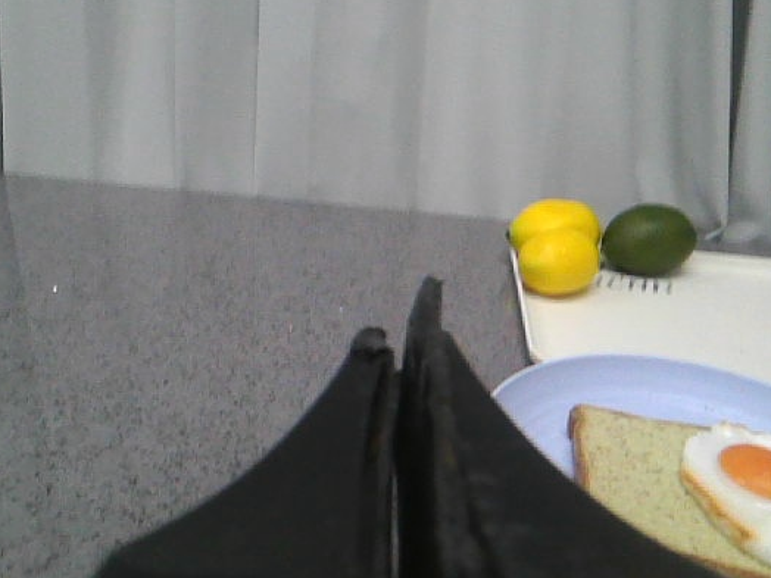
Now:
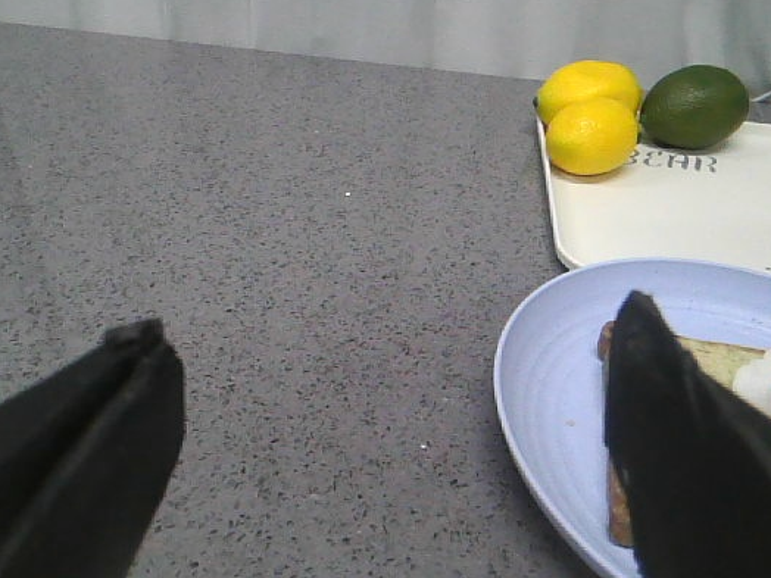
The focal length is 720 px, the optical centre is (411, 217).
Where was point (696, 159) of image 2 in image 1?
[653, 283]
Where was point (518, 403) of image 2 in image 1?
hidden
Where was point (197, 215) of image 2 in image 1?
[206, 327]
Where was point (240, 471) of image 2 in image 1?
hidden
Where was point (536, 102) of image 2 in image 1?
[508, 233]
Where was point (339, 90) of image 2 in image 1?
[332, 228]
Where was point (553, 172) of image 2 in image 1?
[526, 292]
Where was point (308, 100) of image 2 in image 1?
[305, 236]
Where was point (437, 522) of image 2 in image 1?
hidden
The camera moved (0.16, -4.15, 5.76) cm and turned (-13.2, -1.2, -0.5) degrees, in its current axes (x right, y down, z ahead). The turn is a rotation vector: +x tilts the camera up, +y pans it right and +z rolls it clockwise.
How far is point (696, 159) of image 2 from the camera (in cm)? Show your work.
Same point in image 1: (653, 283)
Lens distortion: small
Without the rotation = (653, 283) rotated by (13.2, 1.2, 0.5) degrees = (671, 118)
Disparity in y = 118 - 159 = -41 px
Pixels from centre = 118 - 217 = -99 px
Depth = (focal length * move down - pixels from centre * move ahead) / disparity = (720 * (-4.15) - (-99) * 5.76) / (-41) = (-2988 - (-570.24)) / (-41) = -2417.76 / (-41) = 59.0 cm
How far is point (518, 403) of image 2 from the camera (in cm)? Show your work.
Same point in image 1: hidden, so can't triangulate
Depth ≈ 31.8 cm
